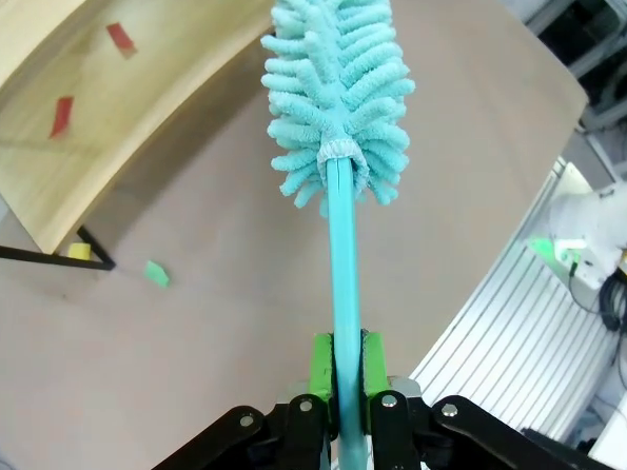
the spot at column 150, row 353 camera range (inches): 18
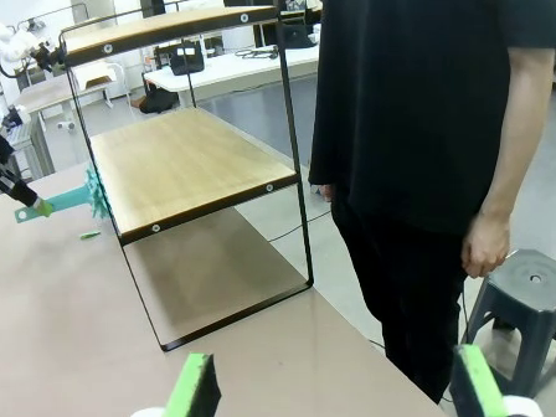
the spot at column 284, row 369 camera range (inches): 18
